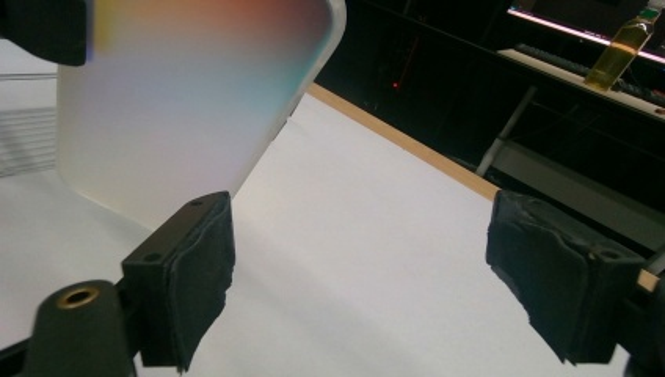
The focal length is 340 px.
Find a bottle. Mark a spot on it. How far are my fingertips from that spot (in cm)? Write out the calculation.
Where the fingertips would meet: at (358, 208), depth: about 11.2 cm
Bottle: at (634, 35), depth: about 94.3 cm
Ahead = object depth - fingertip depth = 94.3 - 11.2 = 83.1 cm
Right of the fingertips: about 83.2 cm
Down from the fingertips: about -43.1 cm
Straight-line distance = sqrt(ahead^2 + right^2 + down^2) = sqrt(83.1^2 + 83.2^2 + (-43.1)^2) = 125.2 cm
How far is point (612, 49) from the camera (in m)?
0.982
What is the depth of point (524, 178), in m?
1.600
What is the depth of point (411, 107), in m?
1.930
